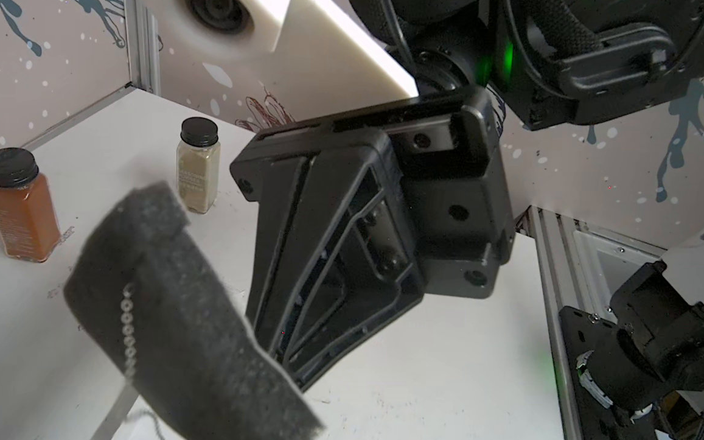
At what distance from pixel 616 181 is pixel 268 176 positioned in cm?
69.6

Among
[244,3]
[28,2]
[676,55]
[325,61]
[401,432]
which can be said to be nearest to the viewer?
[244,3]

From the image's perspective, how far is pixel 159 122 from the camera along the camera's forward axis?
0.633 m

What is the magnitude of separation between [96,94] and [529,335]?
2.402ft

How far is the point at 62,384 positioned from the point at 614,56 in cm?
42.1

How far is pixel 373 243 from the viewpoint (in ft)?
0.495

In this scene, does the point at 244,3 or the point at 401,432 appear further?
the point at 401,432

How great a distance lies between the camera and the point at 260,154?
16.0 cm

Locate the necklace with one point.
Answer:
(128, 335)

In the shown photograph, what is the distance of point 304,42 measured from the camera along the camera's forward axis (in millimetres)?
127

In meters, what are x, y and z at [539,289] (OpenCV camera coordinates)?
(0.242, 0.089, 0.592)

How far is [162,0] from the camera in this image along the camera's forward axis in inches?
3.99

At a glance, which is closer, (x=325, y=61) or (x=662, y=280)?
(x=325, y=61)

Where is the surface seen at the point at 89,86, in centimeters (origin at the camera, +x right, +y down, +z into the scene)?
(-43.9, -21.0, 63.1)

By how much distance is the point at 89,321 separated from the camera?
2.54 inches

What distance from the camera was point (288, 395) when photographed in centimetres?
7.7

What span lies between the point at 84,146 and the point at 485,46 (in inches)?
21.74

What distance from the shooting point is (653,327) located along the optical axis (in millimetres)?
400
